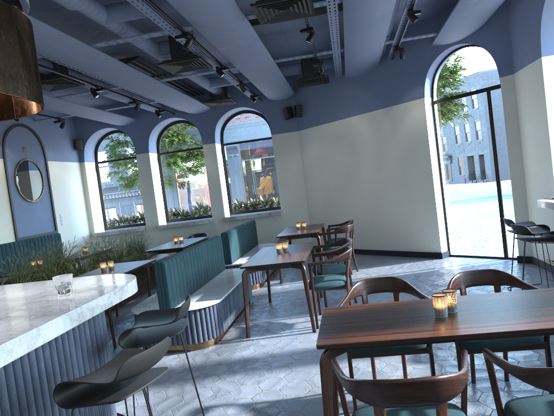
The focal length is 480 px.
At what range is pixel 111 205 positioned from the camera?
11911mm

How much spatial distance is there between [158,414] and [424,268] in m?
5.05

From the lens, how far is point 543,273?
20.5 feet

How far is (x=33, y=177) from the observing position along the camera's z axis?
9643 millimetres

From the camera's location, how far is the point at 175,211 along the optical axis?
11.7 metres

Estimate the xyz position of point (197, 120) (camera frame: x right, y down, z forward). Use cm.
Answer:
(-180, -198, 1095)

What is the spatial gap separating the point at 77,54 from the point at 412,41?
205 inches

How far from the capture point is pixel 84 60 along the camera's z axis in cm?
598

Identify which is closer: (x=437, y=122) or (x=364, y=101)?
(x=437, y=122)

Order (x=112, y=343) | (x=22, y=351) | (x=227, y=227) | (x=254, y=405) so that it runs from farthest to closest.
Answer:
1. (x=227, y=227)
2. (x=112, y=343)
3. (x=254, y=405)
4. (x=22, y=351)

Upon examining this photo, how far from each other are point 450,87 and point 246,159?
506cm

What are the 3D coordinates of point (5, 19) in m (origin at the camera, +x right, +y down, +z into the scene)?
(-1.42, -0.99, 2.54)

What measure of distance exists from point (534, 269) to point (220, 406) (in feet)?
16.2

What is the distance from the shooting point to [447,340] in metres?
2.45

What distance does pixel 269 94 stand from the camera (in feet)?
32.3

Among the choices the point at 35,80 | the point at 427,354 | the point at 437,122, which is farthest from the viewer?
the point at 437,122

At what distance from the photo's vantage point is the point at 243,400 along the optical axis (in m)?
3.62

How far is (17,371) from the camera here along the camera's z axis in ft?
7.22

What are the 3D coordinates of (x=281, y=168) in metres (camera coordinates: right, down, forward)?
(0.09, -0.87, 10.75)

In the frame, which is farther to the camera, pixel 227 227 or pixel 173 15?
pixel 227 227

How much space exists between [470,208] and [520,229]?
2.95 meters

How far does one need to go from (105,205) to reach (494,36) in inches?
362
